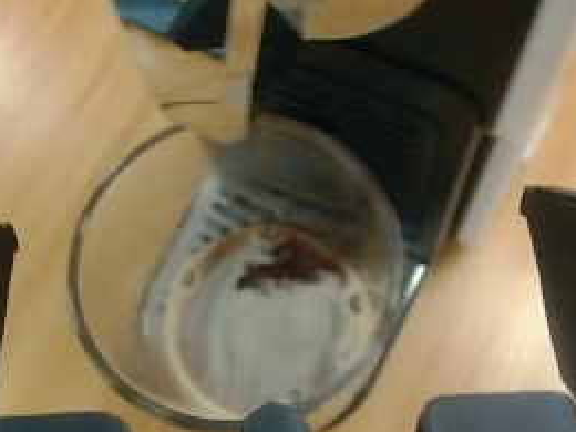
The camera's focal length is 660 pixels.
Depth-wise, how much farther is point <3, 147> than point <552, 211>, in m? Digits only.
0.170

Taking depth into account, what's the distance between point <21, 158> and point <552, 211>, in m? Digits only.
0.230

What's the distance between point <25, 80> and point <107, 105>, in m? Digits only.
0.041

